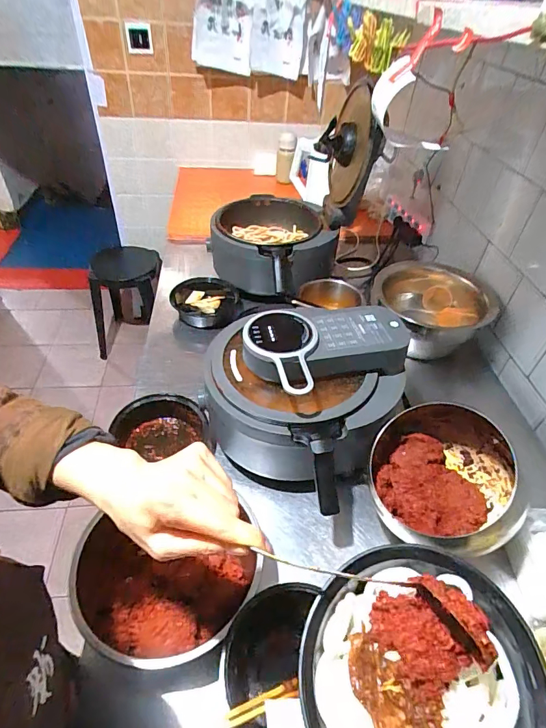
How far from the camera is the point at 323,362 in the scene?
0.63 metres

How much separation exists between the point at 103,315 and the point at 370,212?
1.59 metres

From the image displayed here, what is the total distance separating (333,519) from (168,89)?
5.053 ft

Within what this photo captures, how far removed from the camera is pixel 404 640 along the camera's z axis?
0.29 meters

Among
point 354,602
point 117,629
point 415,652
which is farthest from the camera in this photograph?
point 117,629

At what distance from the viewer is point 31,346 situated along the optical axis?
2182 mm

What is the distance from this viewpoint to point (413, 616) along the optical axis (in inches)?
11.75

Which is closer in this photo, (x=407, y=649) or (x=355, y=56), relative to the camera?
(x=407, y=649)

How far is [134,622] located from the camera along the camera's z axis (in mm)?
524

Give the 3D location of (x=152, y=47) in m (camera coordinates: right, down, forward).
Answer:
(-0.410, -1.077, 1.396)

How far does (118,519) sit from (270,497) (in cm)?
41.6

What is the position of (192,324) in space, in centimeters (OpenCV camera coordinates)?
(-20.3, -9.9, 103.9)

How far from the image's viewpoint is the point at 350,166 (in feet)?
3.13

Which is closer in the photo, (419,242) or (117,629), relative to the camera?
(117,629)

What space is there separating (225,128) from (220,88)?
0.12 metres

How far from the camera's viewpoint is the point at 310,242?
100.7 centimetres

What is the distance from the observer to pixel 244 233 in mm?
1155

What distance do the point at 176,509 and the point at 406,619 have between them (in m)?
0.18

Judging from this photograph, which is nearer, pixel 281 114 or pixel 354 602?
pixel 354 602

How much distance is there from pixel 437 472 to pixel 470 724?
1.281 ft

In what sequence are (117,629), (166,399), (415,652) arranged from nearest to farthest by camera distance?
(415,652), (117,629), (166,399)

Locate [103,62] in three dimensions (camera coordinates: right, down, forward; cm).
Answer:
(-63.6, -112.7, 153.7)

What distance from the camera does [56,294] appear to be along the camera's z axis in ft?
7.69
